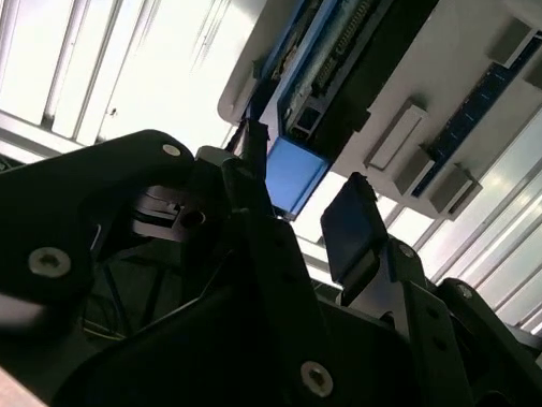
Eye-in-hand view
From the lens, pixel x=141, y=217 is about ten centimetres away.
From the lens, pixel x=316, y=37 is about seventeen centimetres away.
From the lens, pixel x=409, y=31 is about fourteen centimetres away.
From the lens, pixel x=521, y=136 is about thirty-three centimetres away.
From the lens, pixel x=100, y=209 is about nine centimetres away.
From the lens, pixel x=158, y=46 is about twenty-nine centimetres away.
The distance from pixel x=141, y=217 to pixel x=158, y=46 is twenty-two centimetres.
